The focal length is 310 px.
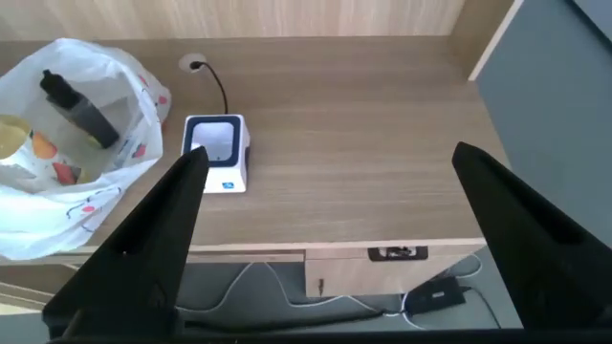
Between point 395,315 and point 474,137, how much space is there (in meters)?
0.807

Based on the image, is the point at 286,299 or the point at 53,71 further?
the point at 286,299

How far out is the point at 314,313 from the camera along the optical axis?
3.679 ft

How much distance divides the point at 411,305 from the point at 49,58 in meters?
1.200

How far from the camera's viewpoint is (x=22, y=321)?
939 millimetres

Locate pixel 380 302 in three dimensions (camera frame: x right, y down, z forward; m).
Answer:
(0.277, 0.482, 1.136)

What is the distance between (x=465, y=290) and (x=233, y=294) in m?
0.852

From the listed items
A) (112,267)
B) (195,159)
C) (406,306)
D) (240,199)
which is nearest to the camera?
(112,267)

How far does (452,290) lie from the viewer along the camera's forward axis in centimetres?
112.4

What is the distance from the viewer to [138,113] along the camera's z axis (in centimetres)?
56.3

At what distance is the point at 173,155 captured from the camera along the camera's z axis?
52.4 centimetres

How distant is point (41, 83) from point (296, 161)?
15.33 inches

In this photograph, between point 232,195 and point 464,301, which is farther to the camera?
point 464,301

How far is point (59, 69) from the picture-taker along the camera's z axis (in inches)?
20.76

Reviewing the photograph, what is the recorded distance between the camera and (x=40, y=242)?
429mm

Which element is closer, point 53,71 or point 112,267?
point 112,267

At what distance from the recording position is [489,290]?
3.743 ft

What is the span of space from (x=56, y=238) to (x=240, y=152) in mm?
285

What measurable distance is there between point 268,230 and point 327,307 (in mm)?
810

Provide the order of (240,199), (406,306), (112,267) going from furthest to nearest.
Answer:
1. (406,306)
2. (240,199)
3. (112,267)

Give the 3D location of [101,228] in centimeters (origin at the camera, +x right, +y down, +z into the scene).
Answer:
(-29.8, 8.5, 45.5)

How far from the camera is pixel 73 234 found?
443mm

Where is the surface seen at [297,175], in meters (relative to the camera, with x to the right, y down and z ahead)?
(-0.010, 0.007, 0.492)
